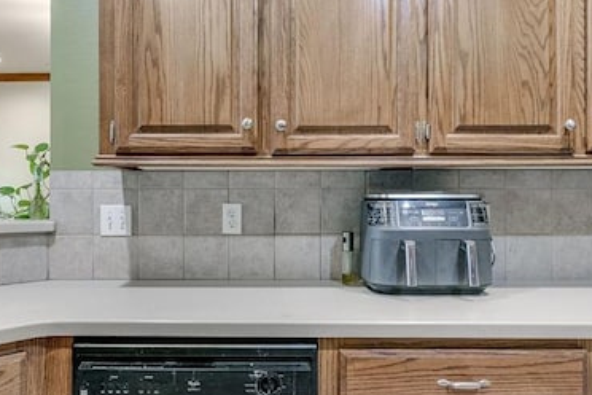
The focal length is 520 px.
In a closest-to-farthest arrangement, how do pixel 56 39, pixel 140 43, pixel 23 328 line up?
pixel 23 328 → pixel 140 43 → pixel 56 39

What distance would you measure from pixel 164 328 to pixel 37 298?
53cm

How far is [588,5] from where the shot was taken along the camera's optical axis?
1.60 metres

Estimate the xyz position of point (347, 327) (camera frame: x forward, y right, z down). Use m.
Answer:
(1.29, 0.12, 0.32)

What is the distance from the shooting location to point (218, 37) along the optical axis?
1.54m

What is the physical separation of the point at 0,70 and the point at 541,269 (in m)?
6.05

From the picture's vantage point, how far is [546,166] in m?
1.66

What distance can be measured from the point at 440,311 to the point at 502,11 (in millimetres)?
898

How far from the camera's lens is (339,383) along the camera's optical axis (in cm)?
130

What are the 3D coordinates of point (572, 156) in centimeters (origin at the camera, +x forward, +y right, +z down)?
(163, 82, -12)

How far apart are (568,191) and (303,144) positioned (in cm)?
107

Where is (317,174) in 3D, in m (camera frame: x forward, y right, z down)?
(1.92, 0.07, -0.08)

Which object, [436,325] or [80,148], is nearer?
[436,325]

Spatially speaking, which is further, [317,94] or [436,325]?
[317,94]

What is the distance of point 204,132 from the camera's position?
5.09 ft

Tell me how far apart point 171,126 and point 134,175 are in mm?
429

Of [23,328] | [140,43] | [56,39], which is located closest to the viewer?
[23,328]

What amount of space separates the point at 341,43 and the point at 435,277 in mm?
755

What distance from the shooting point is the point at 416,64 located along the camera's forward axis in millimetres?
1578

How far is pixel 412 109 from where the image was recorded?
5.19ft

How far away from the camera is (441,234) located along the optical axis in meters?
1.61

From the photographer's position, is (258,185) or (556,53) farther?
(258,185)

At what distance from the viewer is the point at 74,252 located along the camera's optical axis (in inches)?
73.3
